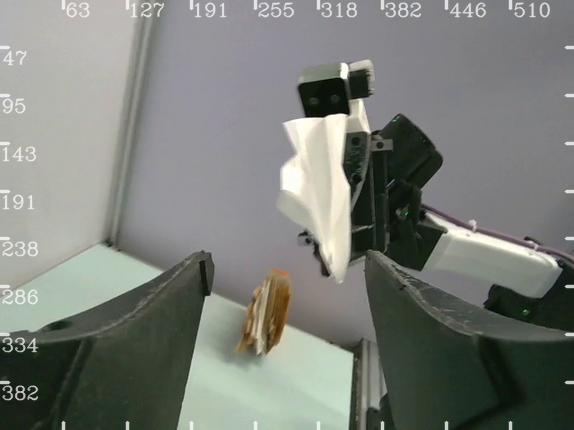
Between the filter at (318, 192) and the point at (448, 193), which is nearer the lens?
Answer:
the filter at (318, 192)
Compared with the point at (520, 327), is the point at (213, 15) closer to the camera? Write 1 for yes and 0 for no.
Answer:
0
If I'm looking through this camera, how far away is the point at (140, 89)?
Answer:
0.810 meters
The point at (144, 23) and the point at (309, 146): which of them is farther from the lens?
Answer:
the point at (144, 23)
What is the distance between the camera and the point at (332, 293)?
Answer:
0.886 meters
